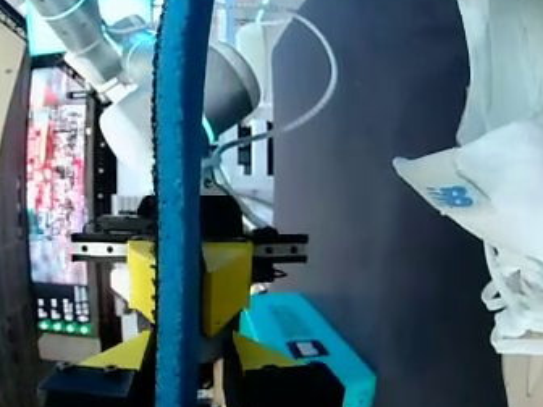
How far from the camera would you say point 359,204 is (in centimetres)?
50.1

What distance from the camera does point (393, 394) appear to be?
1.181 ft

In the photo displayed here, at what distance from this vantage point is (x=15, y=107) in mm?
4772

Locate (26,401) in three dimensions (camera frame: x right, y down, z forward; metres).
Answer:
(-4.717, 4.191, 4.782)

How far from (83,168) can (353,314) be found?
631.3cm

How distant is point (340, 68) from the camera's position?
21.34 inches

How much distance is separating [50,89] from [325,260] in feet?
21.84

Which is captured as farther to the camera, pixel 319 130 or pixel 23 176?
pixel 23 176

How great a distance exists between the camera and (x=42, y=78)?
5.16 metres

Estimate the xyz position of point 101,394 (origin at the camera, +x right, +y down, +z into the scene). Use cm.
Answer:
(-3.7, 4.6, 6.4)

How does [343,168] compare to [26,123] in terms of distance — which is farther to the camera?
[26,123]

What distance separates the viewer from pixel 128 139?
0.33 m

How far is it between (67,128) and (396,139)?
6.52 meters

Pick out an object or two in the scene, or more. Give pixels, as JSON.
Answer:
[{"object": "insole", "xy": [180, 131]}, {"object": "shoe", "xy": [535, 180]}]

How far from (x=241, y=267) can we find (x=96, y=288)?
6739 millimetres

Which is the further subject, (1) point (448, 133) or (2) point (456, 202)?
(1) point (448, 133)

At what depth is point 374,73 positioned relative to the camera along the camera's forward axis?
0.44m

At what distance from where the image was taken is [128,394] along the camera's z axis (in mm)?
66
